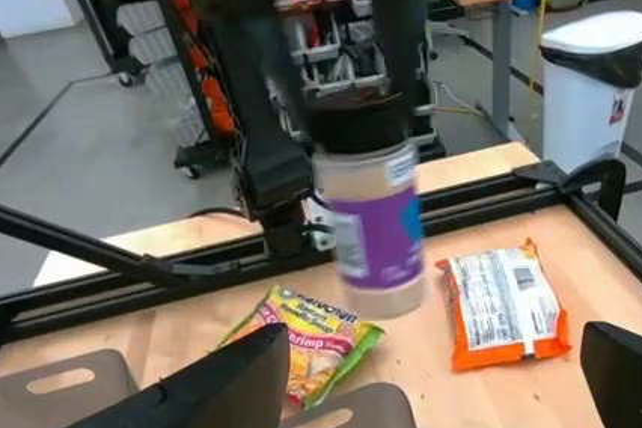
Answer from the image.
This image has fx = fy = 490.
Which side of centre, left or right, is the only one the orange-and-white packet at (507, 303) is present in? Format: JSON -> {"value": "right"}
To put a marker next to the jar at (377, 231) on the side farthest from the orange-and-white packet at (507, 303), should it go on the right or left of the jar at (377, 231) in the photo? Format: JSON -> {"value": "left"}
